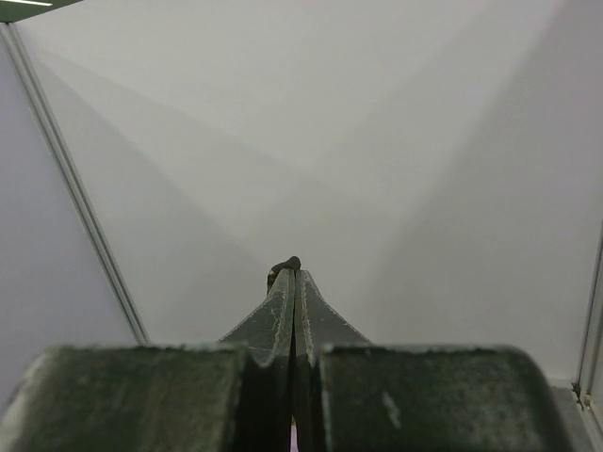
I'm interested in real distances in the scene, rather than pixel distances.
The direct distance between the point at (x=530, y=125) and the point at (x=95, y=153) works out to 96.9 cm.
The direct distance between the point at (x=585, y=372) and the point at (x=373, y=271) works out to 48.8 cm.
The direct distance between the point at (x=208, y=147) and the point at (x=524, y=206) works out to 66.0 cm.
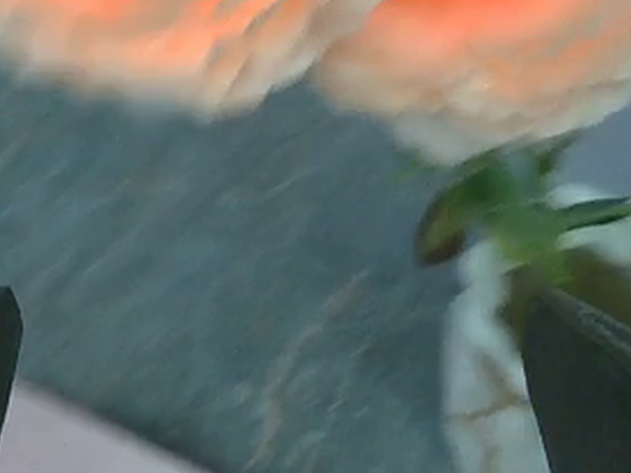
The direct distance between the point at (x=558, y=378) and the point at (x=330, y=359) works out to 39.2 cm.
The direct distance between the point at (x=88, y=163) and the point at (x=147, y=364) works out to 15.0 cm.
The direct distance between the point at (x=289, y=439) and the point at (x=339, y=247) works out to 11.8 cm.
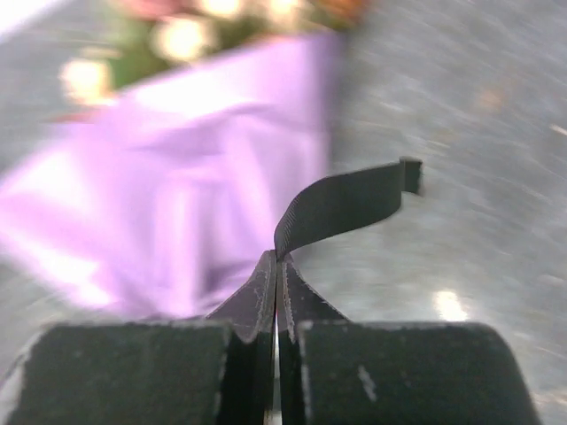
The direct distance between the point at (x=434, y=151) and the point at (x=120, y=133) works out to 23.5 cm.
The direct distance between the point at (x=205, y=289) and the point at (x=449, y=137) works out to 22.7 cm.
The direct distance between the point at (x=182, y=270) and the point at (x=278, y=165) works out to 11.2 cm.
